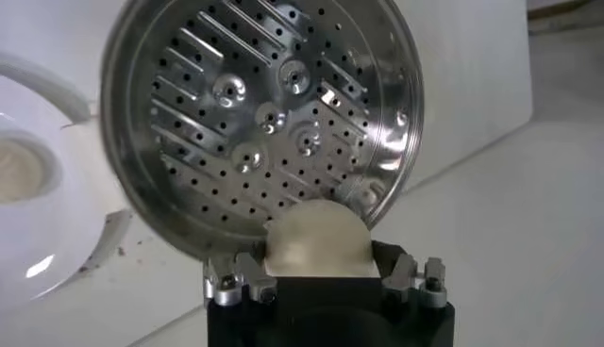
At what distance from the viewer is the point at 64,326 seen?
0.464 meters

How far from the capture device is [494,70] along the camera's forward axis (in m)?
0.621

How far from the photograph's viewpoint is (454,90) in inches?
23.62

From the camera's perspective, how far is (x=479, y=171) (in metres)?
0.602

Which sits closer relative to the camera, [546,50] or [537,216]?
[537,216]

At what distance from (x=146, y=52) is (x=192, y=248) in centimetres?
18.8

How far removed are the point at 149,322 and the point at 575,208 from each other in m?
0.672

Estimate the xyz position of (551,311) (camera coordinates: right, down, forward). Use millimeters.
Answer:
(259, 144, 322)

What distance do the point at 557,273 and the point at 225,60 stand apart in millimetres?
443

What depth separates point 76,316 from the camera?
0.467 metres

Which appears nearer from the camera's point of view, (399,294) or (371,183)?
(399,294)

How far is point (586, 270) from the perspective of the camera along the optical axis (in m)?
0.348

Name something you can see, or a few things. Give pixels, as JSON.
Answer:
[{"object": "held baozi", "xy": [317, 239]}]

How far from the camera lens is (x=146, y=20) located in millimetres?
255

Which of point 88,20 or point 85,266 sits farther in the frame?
point 85,266

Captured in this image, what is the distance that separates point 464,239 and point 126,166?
0.448 meters

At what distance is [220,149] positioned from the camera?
0.338 metres

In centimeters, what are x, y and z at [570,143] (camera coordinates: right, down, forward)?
(49.3, -5.8, 57.0)
